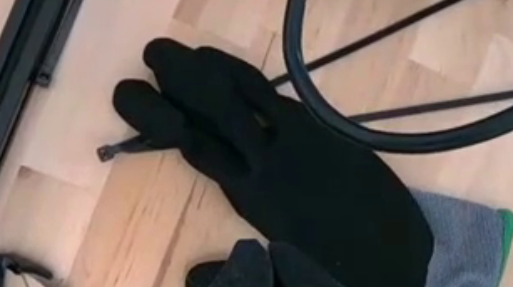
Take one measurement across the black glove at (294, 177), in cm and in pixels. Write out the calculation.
True span ≈ 18.6 cm
Edges: (156, 78), (426, 271)
Span in the image = sqrt((426 - 156)^2 + (271 - 78)^2) = 332 px
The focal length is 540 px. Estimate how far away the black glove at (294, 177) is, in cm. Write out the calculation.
Depth = focal length * true span / span in the image = 540 * 18.6 / 332 = 30.3 cm
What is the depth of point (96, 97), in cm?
29.2
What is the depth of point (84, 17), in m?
0.290
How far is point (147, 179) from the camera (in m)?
0.297
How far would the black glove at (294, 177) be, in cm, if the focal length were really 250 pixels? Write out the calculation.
Depth = focal length * true span / span in the image = 250 * 18.6 / 332 = 14.0 cm
